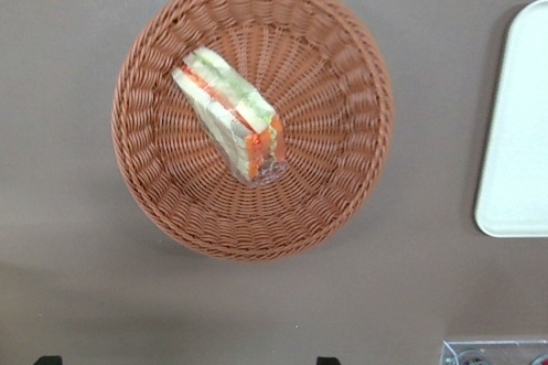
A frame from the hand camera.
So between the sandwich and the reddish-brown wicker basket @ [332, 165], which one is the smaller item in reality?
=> the sandwich
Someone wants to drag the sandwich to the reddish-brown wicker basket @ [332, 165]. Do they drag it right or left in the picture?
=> right
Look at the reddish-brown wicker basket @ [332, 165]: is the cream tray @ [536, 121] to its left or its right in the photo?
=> right
